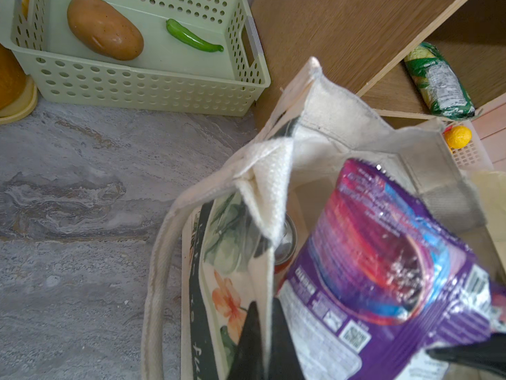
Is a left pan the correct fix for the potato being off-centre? yes
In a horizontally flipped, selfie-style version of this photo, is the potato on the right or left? right
